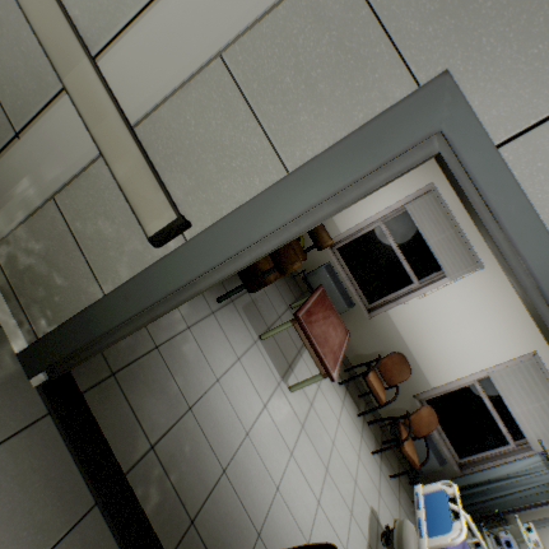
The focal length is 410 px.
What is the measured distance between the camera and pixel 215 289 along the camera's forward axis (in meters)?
4.14

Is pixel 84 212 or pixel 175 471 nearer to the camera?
pixel 84 212

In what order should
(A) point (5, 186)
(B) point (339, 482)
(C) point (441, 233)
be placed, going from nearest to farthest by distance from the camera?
(A) point (5, 186), (B) point (339, 482), (C) point (441, 233)

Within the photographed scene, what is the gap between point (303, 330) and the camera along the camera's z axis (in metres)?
4.28

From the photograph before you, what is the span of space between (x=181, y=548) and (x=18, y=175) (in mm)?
2167

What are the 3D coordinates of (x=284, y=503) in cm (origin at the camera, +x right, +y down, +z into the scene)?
(6, 186, 340)

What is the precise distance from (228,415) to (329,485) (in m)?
1.64

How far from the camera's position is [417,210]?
604cm

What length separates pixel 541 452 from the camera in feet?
19.2

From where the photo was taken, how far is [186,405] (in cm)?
291

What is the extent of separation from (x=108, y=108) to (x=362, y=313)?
552 cm

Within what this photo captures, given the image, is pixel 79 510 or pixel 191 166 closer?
pixel 191 166

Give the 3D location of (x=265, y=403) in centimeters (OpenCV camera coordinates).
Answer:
(-10, 122, 392)

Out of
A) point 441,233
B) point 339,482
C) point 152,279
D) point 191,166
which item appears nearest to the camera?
point 191,166

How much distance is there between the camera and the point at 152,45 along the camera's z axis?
1484 millimetres

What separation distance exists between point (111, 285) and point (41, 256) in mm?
412

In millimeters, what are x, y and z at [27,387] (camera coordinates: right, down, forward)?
(-1225, 560, 1921)

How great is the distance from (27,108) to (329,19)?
1.34 metres

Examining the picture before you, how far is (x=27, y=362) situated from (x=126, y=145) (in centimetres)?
121

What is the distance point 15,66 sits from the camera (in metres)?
1.69

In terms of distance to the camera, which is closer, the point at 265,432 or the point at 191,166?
the point at 191,166

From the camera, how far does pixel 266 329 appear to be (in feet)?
15.7

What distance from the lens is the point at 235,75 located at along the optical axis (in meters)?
1.45
